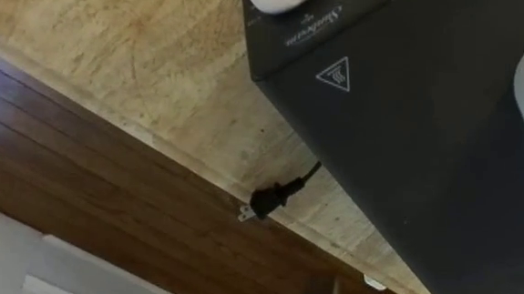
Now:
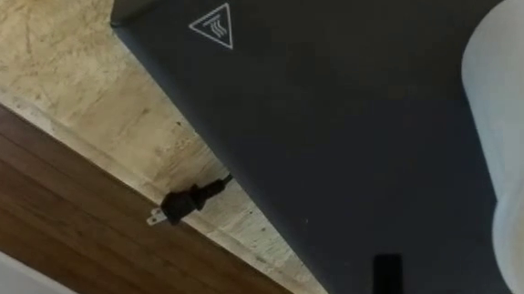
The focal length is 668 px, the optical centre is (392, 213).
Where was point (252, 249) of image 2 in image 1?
[328, 237]
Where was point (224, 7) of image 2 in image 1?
[344, 60]
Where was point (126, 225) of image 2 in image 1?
[178, 210]
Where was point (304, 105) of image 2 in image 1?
[405, 130]
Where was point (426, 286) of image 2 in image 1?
[503, 269]
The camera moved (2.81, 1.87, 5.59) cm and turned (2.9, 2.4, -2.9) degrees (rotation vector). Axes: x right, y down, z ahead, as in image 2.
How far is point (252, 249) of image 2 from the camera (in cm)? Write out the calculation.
In image 1: (328, 237)
Lens distortion: small
Corrected for the turn = (328, 237) rotated by (-2.9, -2.4, 2.9) degrees = (297, 267)
Disparity in x = 297 − 252 = 45 px
Pixels from centre = 297 − 392 = -95 px
Depth = (focal length × move right − pixels from centre × move ahead) ÷ disparity = (668 × 2.81 − (-95) × 5.59) ÷ 45 = (1877.08 − (-531.05)) ÷ 45 = 2408.13 ÷ 45 = 53.5 cm
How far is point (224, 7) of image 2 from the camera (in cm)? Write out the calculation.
In image 1: (344, 60)
Lens distortion: small
Corrected for the turn = (344, 60) rotated by (-2.9, -2.4, 2.9) degrees = (323, 92)
Disparity in x = 323 − 224 = 99 px
Pixels from centre = 323 − 392 = -69 px
Depth = (focal length × move right − pixels from centre × move ahead) ÷ disparity = (668 × 2.81 − (-69) × 5.59) ÷ 99 = (1877.08 − (-385.71)) ÷ 99 = 2262.79 ÷ 99 = 22.9 cm
